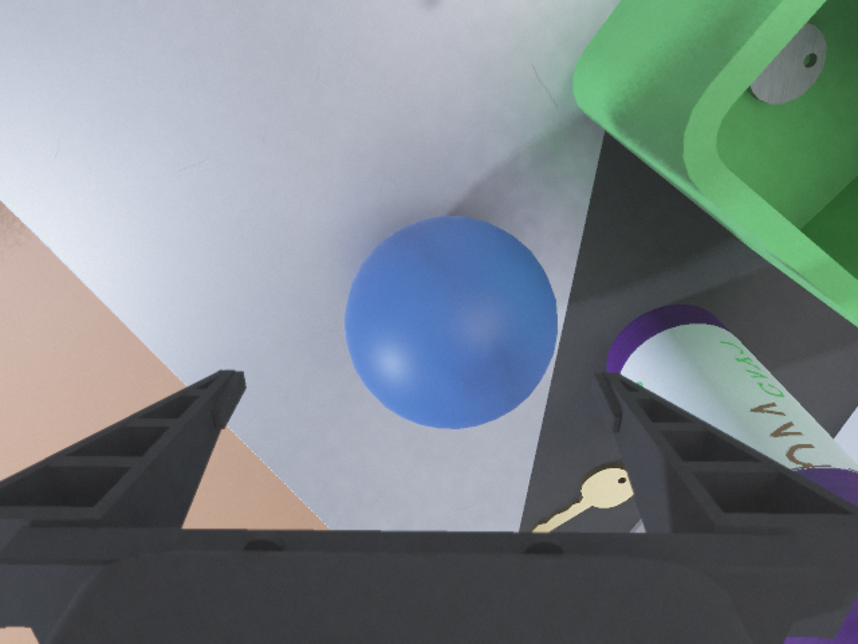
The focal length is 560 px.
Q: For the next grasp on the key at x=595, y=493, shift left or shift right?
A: Right
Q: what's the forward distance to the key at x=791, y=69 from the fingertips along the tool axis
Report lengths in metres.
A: 0.081 m
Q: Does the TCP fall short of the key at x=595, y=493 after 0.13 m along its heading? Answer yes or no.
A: No
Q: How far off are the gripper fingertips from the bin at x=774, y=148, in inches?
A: 5.8 in
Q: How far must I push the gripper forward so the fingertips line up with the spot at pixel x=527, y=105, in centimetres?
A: 8.5 cm
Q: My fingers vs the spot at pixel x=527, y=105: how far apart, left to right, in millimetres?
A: 33 mm right
